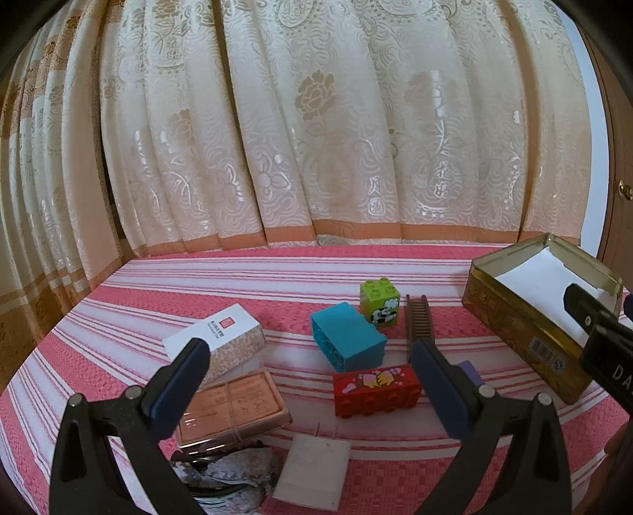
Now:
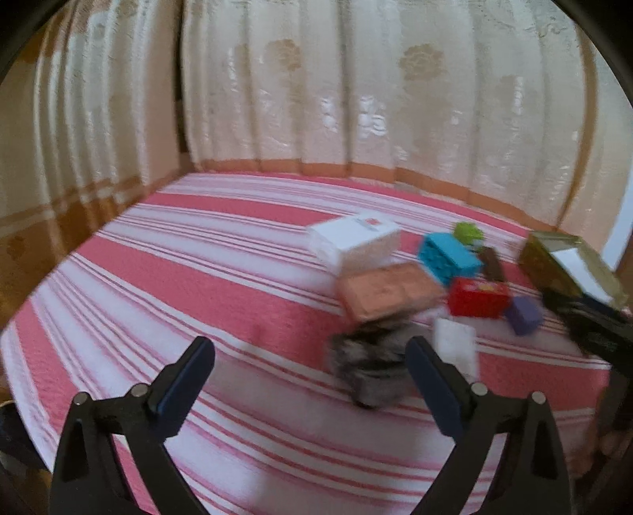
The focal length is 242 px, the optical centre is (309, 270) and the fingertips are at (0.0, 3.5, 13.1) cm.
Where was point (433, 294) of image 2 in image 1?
[271, 413]
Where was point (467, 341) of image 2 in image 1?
[331, 461]
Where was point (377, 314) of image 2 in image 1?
[195, 443]
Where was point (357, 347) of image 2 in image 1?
[183, 472]
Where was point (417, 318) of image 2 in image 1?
[276, 433]
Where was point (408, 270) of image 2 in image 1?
[250, 384]
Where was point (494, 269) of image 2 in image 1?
[417, 330]
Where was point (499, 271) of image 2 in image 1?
[428, 328]
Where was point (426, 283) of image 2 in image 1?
[266, 399]
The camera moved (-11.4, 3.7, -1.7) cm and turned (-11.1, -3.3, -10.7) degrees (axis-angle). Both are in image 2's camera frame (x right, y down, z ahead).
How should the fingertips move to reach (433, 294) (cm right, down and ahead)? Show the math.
Same point in image 1: (271, 413)
Lens distortion: too large to triangulate
Depth ≈ 15.3 cm
Right of the camera ≈ 8.7 cm
Down from the camera ≈ 1.6 cm
From the fingertips = (right, down, depth) − fingertips = (8.7, 1.6, 15.3) − (0.0, 3.5, 13.1) = (8.7, -1.9, 2.2) cm
Between the fingers? no
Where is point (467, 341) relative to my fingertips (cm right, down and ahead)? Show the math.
Same point in image 1: (331, 461)
Lens distortion: too large to triangulate
Depth ≈ 14.2 cm
Right of the camera ≈ 11.4 cm
Down from the camera ≈ 5.1 cm
From the fingertips = (right, down, depth) − fingertips = (11.4, 5.1, 14.2) − (0.0, 3.5, 13.1) = (11.4, 1.6, 1.1) cm
Between the fingers? no
